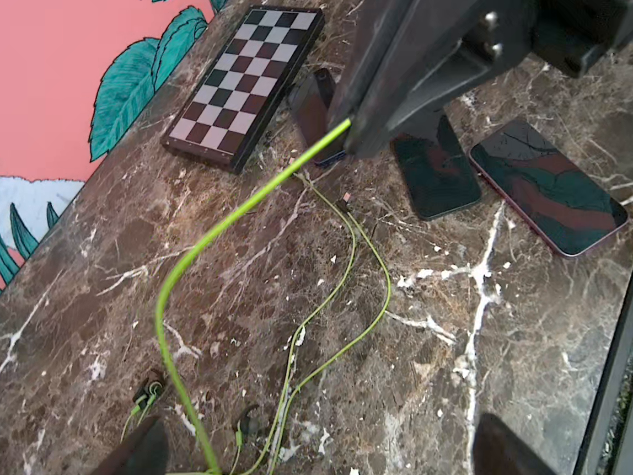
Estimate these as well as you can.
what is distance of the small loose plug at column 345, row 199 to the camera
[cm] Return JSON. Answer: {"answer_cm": 43.6}
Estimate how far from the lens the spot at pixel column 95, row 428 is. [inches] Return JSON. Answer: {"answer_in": 16.8}
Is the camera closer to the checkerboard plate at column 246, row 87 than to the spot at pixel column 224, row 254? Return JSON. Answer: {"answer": false}
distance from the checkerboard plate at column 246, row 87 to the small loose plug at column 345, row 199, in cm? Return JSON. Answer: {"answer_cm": 23.9}
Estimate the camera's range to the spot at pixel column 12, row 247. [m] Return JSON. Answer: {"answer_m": 0.591}
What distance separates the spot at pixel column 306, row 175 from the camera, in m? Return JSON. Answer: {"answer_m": 0.479}
